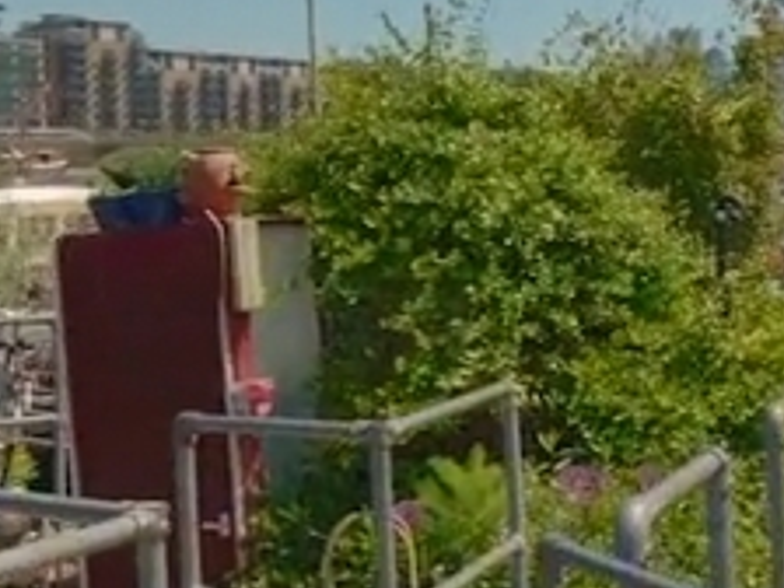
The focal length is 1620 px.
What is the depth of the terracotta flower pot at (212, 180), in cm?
606.2
